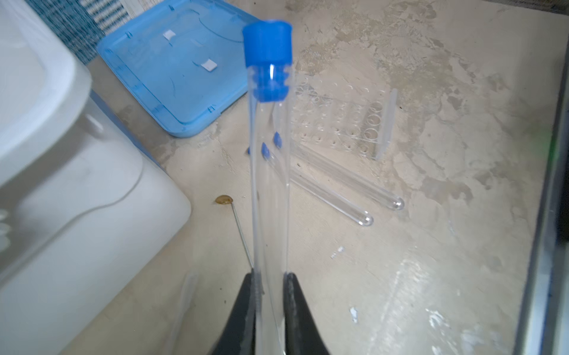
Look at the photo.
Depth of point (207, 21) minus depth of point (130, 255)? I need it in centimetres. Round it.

About 22 centimetres.

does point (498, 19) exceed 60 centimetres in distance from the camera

No.

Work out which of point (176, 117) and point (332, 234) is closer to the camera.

Point (332, 234).

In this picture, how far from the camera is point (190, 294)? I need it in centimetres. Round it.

About 20 centimetres.

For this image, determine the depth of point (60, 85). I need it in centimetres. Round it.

About 8 centimetres.

